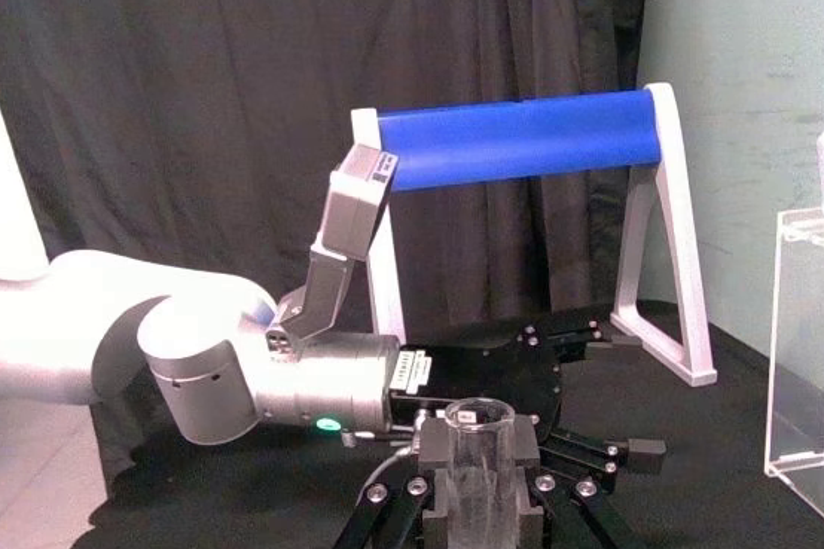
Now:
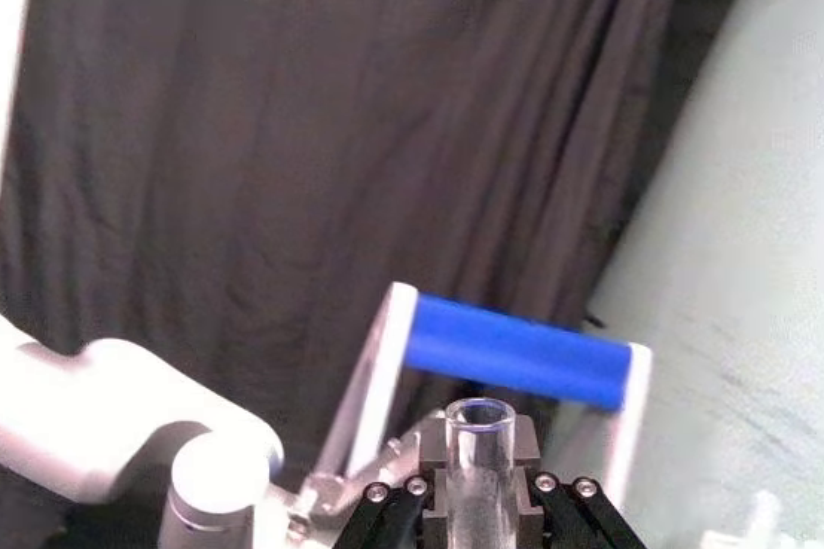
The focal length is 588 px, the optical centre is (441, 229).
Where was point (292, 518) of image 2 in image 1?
[269, 337]
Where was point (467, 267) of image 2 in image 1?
hidden
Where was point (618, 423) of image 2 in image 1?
[663, 175]
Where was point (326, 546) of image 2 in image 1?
[325, 359]
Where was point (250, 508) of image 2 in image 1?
[226, 343]
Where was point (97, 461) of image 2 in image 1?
[65, 360]
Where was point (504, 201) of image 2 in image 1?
[495, 41]
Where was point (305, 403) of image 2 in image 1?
hidden
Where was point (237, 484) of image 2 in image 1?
[208, 328]
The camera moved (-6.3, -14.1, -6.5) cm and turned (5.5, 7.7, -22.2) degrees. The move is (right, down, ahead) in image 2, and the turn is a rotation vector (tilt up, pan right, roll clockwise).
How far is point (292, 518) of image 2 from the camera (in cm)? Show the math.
Match in image 1: (269, 337)
Lens distortion: small
Without the rotation = (269, 337) rotated by (-5.5, -7.7, 22.2) degrees = (135, 308)
Parallax in y = 308 − 518 = -210 px
Pixels from centre = 308 − 229 = 79 px
Depth = (focal length × move down − pixels from centre × move ahead) ÷ parallax = (588 × (-14.1) − 79 × (-6.5)) ÷ (-210) = (-8290.8 − (-513.5)) ÷ (-210) = -7777.3 ÷ (-210) = 37.0 cm
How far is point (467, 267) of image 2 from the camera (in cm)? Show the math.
Match in image 1: hidden, so can't triangulate
Depth by eye ≈ 113.5 cm
